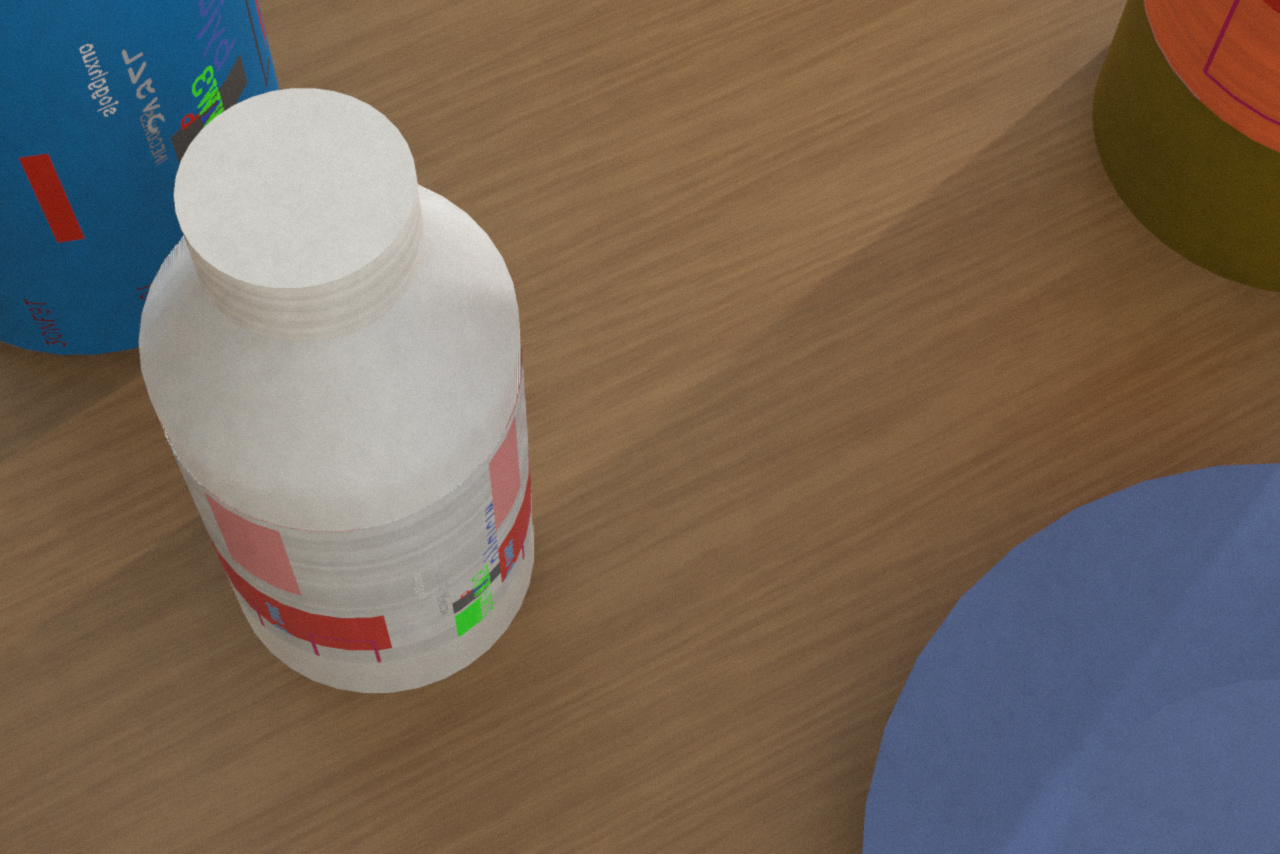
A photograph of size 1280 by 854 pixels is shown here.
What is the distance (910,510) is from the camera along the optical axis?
34.6 centimetres

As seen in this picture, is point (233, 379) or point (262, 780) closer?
point (233, 379)

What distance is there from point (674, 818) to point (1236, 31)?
161 mm

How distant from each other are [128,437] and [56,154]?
6.7 centimetres

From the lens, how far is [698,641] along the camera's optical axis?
0.334 meters

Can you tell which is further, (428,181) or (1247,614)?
(428,181)

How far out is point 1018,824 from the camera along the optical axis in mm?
312

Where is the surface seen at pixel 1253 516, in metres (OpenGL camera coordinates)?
(0.105, -0.015, -0.328)

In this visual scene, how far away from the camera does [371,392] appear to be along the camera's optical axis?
0.252m

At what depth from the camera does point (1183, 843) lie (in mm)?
315

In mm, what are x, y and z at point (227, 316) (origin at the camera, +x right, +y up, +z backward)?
(-53, 14, -245)

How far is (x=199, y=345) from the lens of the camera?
253 millimetres

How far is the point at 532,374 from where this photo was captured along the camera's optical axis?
0.357 m

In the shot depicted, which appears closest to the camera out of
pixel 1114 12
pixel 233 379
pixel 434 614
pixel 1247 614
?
pixel 233 379

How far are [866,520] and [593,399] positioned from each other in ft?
0.180

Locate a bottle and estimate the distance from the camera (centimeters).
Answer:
(343, 393), 25.0 centimeters

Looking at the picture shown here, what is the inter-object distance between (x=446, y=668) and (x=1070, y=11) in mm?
191

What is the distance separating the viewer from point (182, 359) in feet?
0.842
